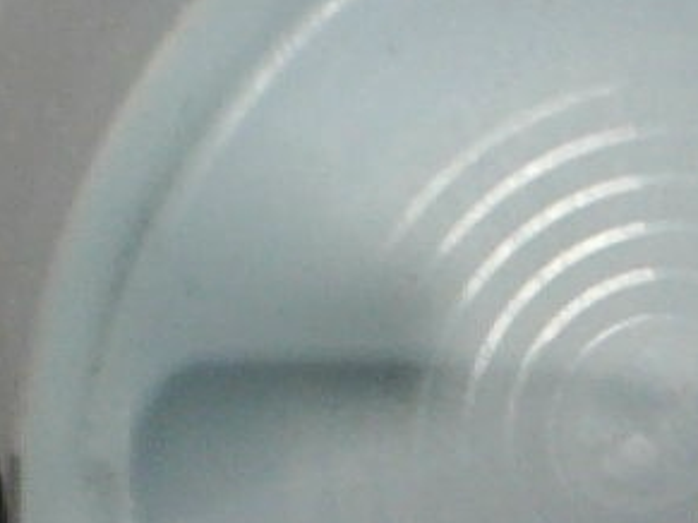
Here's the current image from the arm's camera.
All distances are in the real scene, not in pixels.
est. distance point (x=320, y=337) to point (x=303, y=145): 2.7 centimetres.
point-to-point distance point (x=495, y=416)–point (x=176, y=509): 4.8 centimetres.
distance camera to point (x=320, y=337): 16.1 centimetres.
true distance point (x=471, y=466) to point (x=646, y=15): 6.9 centimetres.
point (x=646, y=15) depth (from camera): 16.4 centimetres.
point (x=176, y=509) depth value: 16.0 centimetres.
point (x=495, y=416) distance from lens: 17.1 centimetres.
